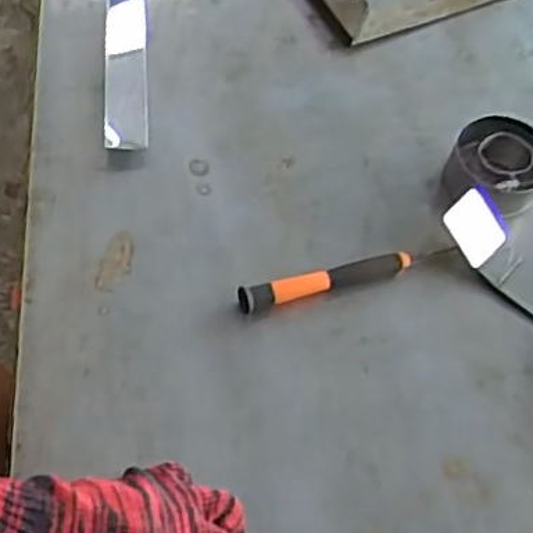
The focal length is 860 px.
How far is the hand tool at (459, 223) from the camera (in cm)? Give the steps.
Edge pixels: (246, 315), (493, 209)
Physical size across the view ≈ 14.4 cm
Size in the image = √((493 - 246)² + (315 - 209)²) = 269 px
Distance = focal length · physical size / size in the image = 860 · 14.4 / 269 = 46.0 cm
